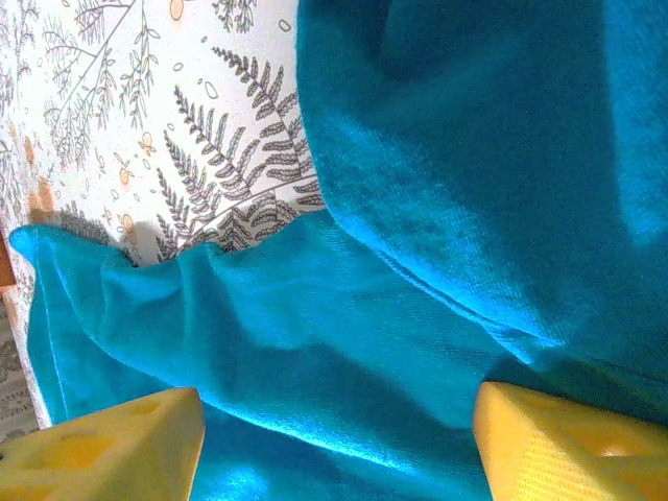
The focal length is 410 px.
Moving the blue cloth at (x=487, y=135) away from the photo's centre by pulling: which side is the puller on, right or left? right
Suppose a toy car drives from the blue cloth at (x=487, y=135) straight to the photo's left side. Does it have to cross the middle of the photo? yes
